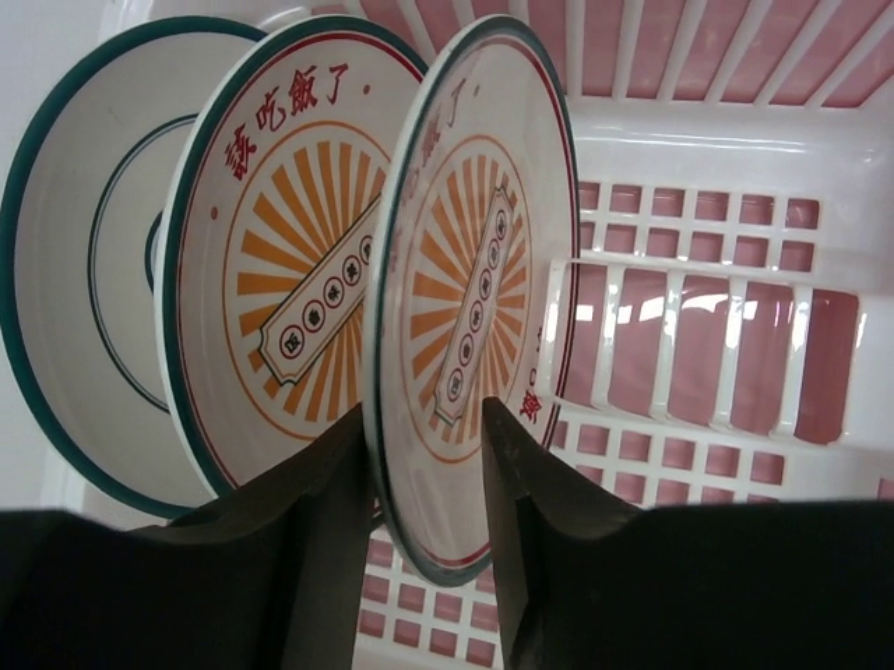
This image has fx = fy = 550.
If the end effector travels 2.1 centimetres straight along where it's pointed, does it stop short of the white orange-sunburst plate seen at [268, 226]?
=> Yes
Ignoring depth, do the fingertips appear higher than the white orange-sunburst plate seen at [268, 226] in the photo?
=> No
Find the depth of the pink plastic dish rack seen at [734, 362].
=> About 24.7 centimetres
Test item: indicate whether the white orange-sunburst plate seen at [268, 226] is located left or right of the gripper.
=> Left
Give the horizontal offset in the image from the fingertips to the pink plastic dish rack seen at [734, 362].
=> 13.4 centimetres to the right
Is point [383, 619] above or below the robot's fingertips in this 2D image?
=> Below
